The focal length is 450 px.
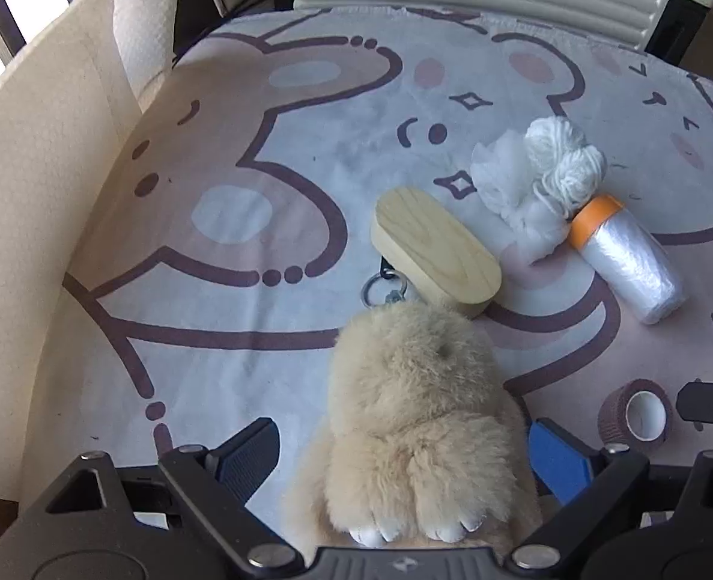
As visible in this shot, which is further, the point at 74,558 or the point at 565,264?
the point at 565,264

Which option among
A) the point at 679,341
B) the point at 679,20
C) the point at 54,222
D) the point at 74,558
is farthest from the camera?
the point at 679,20

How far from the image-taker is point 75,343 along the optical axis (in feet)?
0.922

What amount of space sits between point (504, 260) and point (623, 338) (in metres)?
0.095

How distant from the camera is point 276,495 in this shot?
0.737ft

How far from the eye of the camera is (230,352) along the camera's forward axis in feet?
0.869

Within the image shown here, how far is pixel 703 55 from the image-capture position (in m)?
0.750

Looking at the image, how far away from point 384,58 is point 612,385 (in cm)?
34.4

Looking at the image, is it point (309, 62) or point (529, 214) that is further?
point (309, 62)

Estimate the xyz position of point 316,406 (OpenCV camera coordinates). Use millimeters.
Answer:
(-23, 65, 246)

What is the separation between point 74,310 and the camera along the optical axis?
0.295 meters

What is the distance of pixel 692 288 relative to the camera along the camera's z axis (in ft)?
0.875

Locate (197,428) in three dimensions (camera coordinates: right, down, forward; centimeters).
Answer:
(-9.6, 8.0, 24.5)

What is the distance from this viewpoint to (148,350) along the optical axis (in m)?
0.271

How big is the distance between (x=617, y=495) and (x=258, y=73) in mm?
431

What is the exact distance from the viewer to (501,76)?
37.4 cm

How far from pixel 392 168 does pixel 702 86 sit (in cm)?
41.9

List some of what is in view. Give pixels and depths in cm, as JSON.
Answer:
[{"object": "wooden oval block", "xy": [435, 252], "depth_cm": 25.9}, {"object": "plush rabbit keychain", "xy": [417, 412], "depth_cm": 16.4}, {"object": "cartoon-bear cloth", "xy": [285, 171], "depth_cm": 32.4}]
